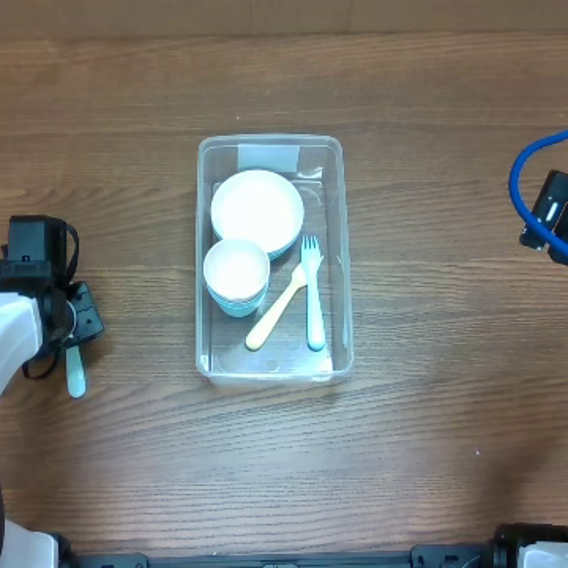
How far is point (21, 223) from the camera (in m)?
0.72
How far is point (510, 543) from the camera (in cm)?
70.0
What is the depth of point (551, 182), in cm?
59.5
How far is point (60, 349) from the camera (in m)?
0.83
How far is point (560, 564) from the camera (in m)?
0.63
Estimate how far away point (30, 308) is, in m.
0.62
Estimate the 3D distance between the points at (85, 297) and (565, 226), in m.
0.52
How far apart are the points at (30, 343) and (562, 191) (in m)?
0.47
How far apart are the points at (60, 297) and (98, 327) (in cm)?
15.0
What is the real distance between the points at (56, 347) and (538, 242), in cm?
52.7
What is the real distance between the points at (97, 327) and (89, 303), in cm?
2.9
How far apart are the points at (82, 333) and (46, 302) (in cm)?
17.2
